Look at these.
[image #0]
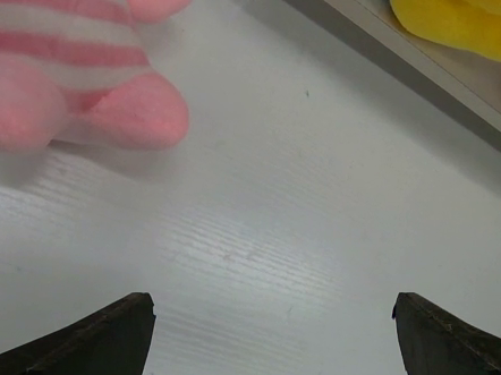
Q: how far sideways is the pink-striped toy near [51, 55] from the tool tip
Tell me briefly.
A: I'd say 8.9 centimeters left.
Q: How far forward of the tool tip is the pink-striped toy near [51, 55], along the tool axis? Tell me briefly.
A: 9.0 centimeters in the pointing direction.
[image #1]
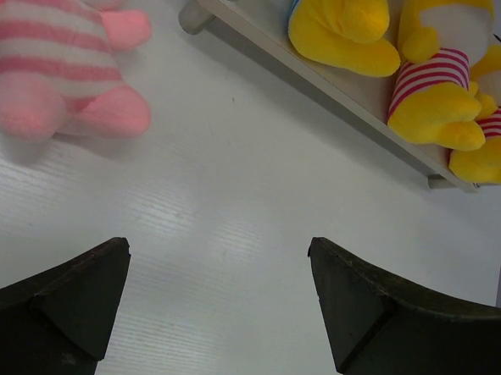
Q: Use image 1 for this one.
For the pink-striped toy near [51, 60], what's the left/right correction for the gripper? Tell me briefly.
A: I'd say 9.7 centimeters left.
